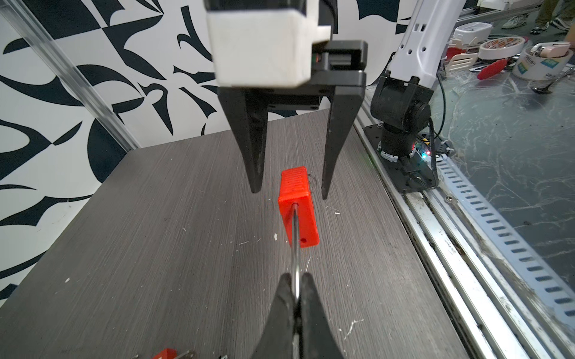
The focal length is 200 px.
Tell me by how much pixel 454,332 is farther from the camera than the red padlock at 302,203. [centimeters]
About 10.5cm

How far is pixel 492,275 from where the picture was taken? [centimeters]
About 25.3cm

In this picture, how far from the camera is pixel 132,282? [centimeters]
About 33.8cm

